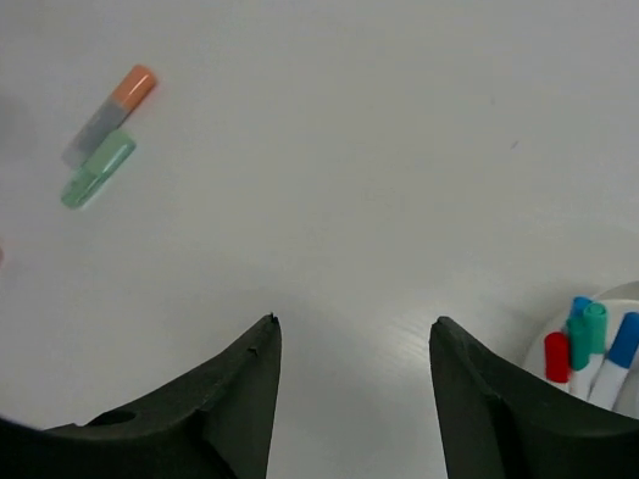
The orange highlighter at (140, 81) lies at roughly 17.8 inches from the camera.
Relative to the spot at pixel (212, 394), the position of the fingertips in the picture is higher.
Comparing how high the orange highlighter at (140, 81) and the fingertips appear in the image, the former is higher.
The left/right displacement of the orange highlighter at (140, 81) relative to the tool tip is 8.1 inches to the left.
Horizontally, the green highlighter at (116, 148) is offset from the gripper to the left.
